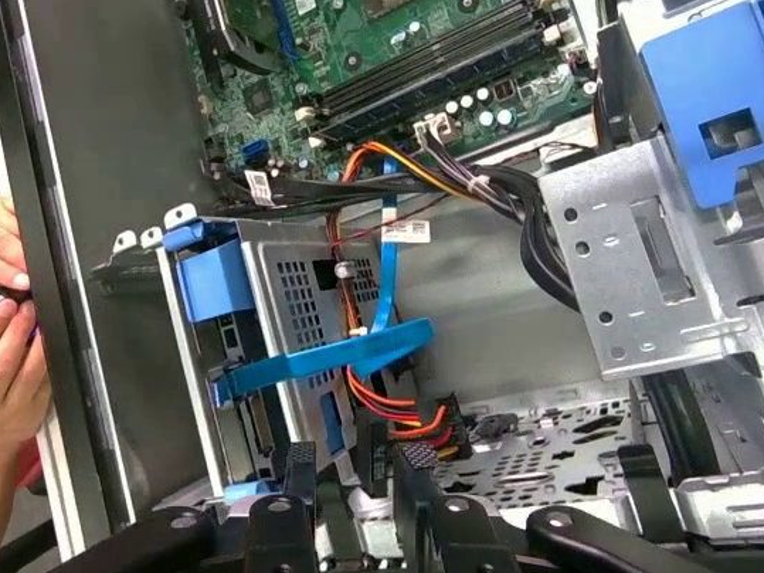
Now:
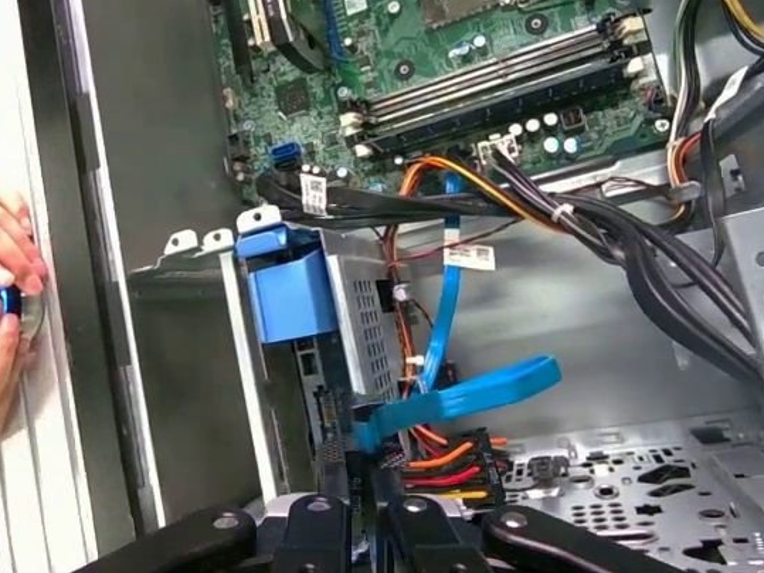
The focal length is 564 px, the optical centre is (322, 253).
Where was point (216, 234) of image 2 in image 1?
[150, 232]
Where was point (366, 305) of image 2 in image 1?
[295, 284]
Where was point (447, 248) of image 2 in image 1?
[384, 226]
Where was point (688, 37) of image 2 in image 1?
out of view
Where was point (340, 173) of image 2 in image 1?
[302, 164]
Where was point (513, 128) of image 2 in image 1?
[450, 106]
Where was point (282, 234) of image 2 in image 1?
[199, 228]
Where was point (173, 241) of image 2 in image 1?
[119, 241]
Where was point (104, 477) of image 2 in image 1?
[76, 442]
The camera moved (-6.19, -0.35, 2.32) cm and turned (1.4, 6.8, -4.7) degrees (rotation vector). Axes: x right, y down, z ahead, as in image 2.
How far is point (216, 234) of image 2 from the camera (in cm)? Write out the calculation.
In image 1: (150, 232)
Lens distortion: small
Corrected for the turn = (150, 232) rotated by (-1.4, -6.8, 4.7) degrees = (76, 228)
Disparity in x = 76 - 216 = -140 px
Pixels from centre = 76 - 322 = -246 px
Depth = (focal length * move right - pixels from centre * move ahead) / disparity = (564 * (-6.19) - (-246) * 2.32) / (-140) = (-3491.16 - (-570.72)) / (-140) = -2920.44 / (-140) = 20.9 cm
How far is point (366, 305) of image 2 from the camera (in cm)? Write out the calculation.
In image 1: (295, 284)
Lens distortion: small
Corrected for the turn = (295, 284) rotated by (-1.4, -6.8, 4.7) degrees = (224, 293)
Disparity in x = 224 - 366 = -142 px
Pixels from centre = 224 - 322 = -98 px
Depth = (focal length * move right - pixels from centre * move ahead) / disparity = (564 * (-6.19) - (-98) * 2.32) / (-142) = (-3491.16 - (-227.36)) / (-142) = -3263.8 / (-142) = 23.0 cm
